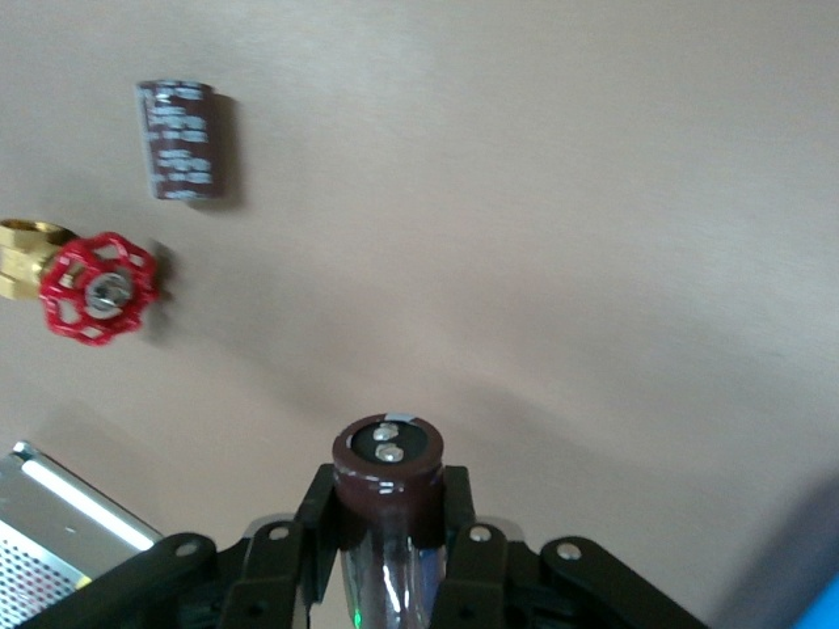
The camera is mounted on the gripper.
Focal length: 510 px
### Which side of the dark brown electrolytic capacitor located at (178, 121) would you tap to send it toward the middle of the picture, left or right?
left

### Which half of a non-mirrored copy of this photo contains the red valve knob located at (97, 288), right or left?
left

